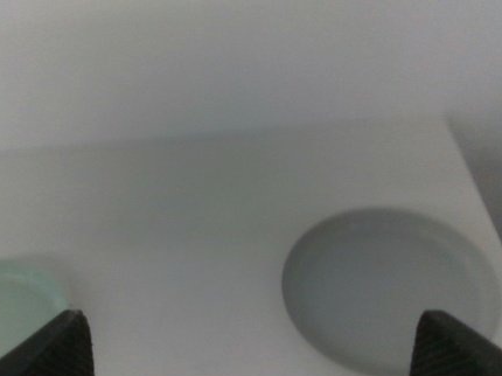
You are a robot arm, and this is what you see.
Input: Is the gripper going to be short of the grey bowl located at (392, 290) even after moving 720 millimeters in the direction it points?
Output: no
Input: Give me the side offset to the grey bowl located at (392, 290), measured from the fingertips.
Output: 14.5 centimeters to the right
